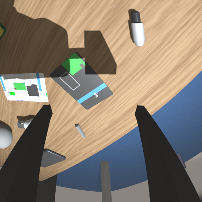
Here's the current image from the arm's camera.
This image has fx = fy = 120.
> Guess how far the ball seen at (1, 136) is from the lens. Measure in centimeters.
19 cm
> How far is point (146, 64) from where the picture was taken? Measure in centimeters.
16 cm
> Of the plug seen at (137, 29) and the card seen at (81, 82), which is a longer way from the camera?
the card
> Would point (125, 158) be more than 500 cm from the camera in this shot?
nope
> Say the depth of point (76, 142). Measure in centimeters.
27 cm
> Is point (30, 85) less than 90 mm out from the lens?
nope
